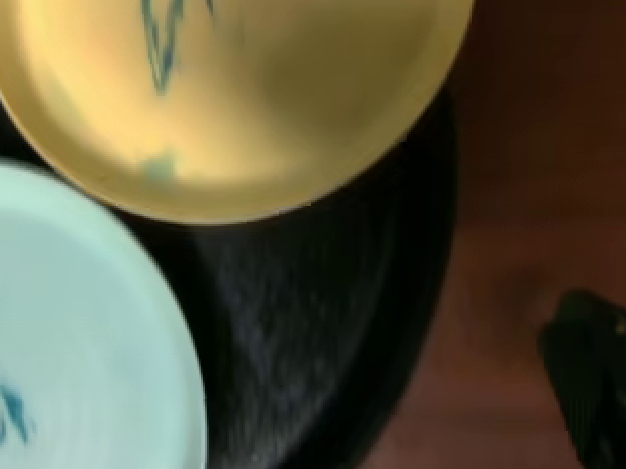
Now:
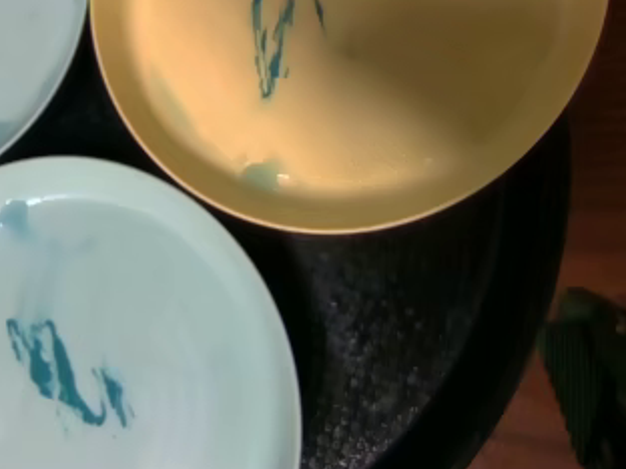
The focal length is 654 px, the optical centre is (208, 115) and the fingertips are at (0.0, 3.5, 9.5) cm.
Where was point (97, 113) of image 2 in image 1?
out of view
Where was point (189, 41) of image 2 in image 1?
[80, 37]
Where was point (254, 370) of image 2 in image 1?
[158, 374]
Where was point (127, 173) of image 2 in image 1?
[21, 176]
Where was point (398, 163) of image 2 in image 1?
[290, 149]
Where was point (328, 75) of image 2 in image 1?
[219, 65]
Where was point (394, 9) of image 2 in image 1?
out of view
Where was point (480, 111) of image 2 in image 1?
[363, 96]
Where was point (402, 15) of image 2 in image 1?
[288, 3]
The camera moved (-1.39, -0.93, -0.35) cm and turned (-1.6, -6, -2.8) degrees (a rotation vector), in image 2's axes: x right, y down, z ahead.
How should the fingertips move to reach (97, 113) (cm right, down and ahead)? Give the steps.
Match in image 1: out of view, so can't triangulate
Estimated depth ≈ 27.4 cm
Right of the camera = (x - centre x) × depth / focal length = (97 - 208) × 27.4 / 654 = -4.7 cm
Down from the camera = (y - centre y) × depth / focal length = (113 - 115) × 27.4 / 654 = -0.1 cm
Offset = (right, down, depth) - fingertips = (-4.7, -0.1, 27.4) - (0.0, 3.5, 9.5) = (-4.7, -3.6, 17.9) cm
Between the fingers? no
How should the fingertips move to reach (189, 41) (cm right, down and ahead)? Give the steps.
Match in image 1: (80, 37)
Lens distortion: small
Corrected for the turn = (80, 37) rotated by (1.6, 6, 2.8) degrees = (154, 15)
Disparity in x = 154 - 189 = -35 px
Pixels from centre = 154 - 208 = -54 px
Depth = (focal length × move right - pixels from centre × move ahead) / disparity = (654 × (-1.39) - (-54) × (-0.35)) / (-35) = (-909.06 - 18.9) / (-35) = -927.96 / (-35) = 26.5 cm
Right of the camera = (x - centre x) × depth / focal length = (189 - 208) × 26.5 / 654 = -0.8 cm
Down from the camera = (y - centre y) × depth / focal length = (41 - 115) × 26.5 / 654 = -3.0 cm
Offset = (right, down, depth) - fingertips = (-0.8, -3.0, 26.5) - (0.0, 3.5, 9.5) = (-0.8, -6.5, 17.0) cm
Between the fingers? no
